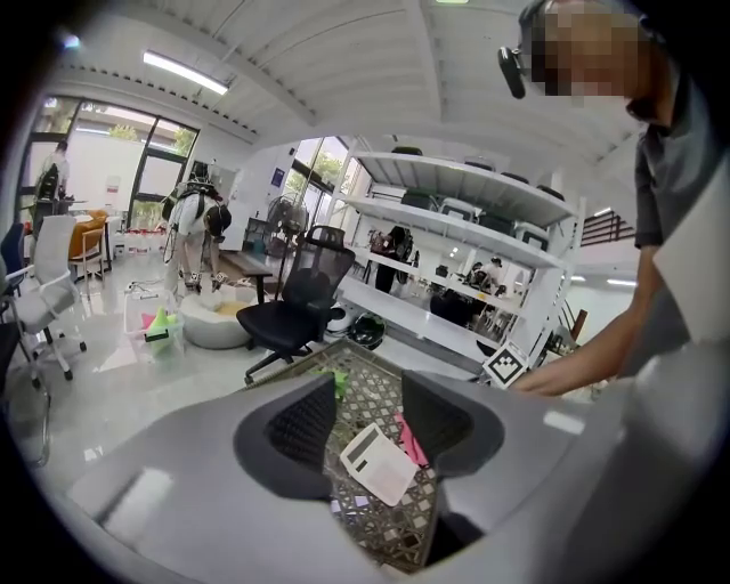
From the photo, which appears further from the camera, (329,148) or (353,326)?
(329,148)

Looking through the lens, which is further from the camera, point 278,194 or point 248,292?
point 278,194

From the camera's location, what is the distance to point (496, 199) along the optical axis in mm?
1164

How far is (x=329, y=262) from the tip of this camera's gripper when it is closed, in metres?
1.22

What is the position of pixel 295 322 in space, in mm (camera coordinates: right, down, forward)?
(-488, 222, 1109)

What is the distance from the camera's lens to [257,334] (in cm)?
89.8

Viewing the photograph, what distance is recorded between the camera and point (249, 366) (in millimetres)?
1087

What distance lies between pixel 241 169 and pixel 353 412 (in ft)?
14.64

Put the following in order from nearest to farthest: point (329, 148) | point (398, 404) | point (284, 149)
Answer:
point (398, 404) → point (284, 149) → point (329, 148)

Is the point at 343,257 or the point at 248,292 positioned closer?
the point at 343,257

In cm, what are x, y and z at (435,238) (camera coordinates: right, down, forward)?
(71.2, -53.7, 170.1)

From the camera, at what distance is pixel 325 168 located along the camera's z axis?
505.9 cm

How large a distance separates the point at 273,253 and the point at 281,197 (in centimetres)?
145.4

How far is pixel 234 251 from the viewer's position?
10.247 feet

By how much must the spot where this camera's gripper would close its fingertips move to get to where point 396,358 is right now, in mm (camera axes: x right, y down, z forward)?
(263, 598, 1429)

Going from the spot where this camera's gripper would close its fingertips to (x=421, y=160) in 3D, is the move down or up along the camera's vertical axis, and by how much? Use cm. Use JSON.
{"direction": "up", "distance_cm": 103.2}

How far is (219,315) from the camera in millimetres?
1117

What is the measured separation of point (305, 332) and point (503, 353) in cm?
100.7

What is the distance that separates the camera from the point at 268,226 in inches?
147.35

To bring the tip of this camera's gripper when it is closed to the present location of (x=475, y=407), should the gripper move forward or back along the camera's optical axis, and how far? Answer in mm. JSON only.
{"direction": "back", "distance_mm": 56}

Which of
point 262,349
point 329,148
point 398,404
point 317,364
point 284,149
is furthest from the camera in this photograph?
point 329,148

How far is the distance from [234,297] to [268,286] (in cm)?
91.4

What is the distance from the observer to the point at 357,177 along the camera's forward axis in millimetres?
6225

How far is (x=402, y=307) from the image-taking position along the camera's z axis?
1616 mm

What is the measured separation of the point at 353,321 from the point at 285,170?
440.1cm

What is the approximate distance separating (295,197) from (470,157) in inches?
183.95

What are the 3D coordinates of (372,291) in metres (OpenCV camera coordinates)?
(0.051, 0.017, 1.788)
